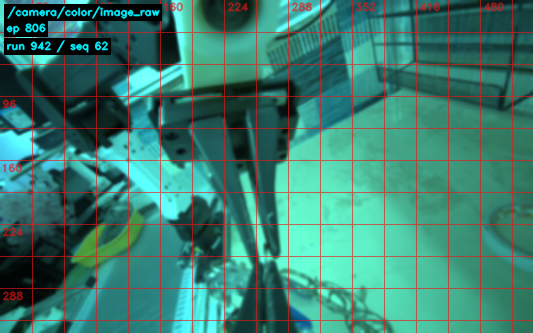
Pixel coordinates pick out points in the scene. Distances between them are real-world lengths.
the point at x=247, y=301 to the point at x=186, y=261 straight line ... 52.7 cm
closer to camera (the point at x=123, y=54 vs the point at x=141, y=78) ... the point at x=123, y=54
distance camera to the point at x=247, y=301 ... 6.7 cm
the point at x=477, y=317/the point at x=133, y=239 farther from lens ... the point at x=133, y=239
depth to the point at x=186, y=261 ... 50.8 cm
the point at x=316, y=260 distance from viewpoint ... 37.0 cm
